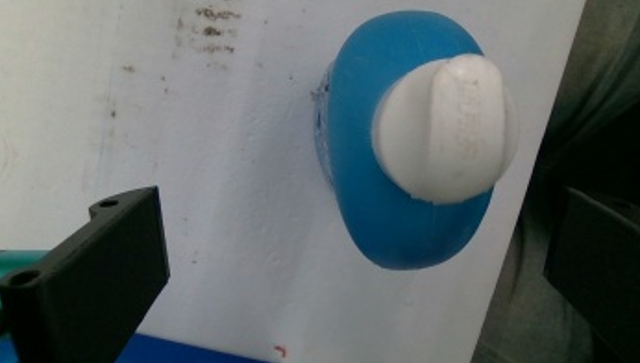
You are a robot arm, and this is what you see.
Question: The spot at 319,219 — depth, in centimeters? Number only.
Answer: 28.8

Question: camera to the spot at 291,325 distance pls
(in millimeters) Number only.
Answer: 297

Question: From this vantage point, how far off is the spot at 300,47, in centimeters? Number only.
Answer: 27.1

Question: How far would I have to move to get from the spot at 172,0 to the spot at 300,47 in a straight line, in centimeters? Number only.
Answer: 8.8

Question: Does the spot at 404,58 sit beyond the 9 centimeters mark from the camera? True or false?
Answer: true

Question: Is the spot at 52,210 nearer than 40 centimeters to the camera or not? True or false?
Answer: true

